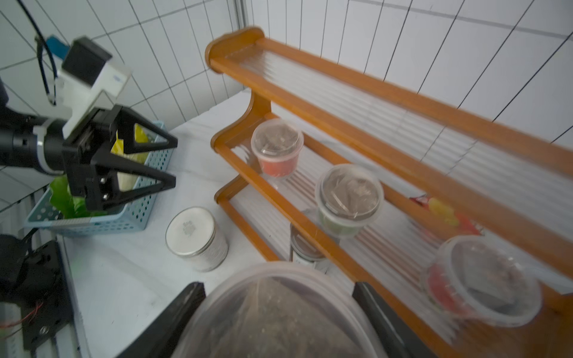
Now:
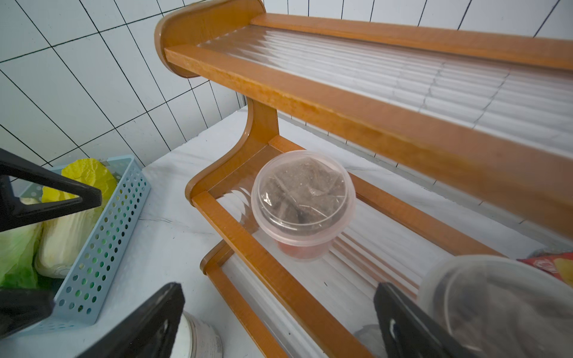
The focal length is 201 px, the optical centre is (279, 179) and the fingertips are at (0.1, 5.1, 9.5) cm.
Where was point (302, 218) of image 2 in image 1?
[275, 150]
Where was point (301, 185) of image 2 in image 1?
[277, 136]
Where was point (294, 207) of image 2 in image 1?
[272, 145]
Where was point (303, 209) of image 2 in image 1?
[277, 146]
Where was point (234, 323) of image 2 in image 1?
[236, 232]
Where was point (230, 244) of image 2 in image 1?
[238, 172]
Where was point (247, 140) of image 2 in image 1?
[250, 112]
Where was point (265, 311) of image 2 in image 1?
[256, 226]
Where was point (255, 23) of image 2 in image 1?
[258, 44]
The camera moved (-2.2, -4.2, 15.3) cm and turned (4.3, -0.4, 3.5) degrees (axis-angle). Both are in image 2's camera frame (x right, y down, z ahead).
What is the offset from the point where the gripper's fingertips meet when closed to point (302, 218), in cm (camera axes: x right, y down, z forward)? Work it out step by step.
Match in image 1: (275, 150)
Lens distortion: small, but non-square pixels can throw off triangulation
Depth ≈ 13.9 cm
Right of the camera ≈ 1.6 cm
Down from the camera ≈ 2.5 cm
Offset = (right, down, depth) - fingertips = (1.6, 2.5, 13.9) - (0.1, 5.1, 9.5) = (1.5, -2.6, 4.4) cm
Between the fingers? no
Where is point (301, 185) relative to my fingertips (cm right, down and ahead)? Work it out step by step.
Match in image 1: (277, 136)
Lens distortion: small, but non-square pixels can throw off triangulation
Depth ≈ 15.2 cm
Right of the camera = (x - centre x) × depth / focal length = (301 - 279) × 15.2 / 201 = 1.7 cm
Down from the camera = (y - centre y) × depth / focal length = (185 - 179) × 15.2 / 201 = 0.5 cm
Offset = (right, down, depth) - fingertips = (1.7, 0.5, 15.2) - (0.1, 5.1, 9.5) = (1.6, -4.6, 5.7) cm
Between the fingers? no
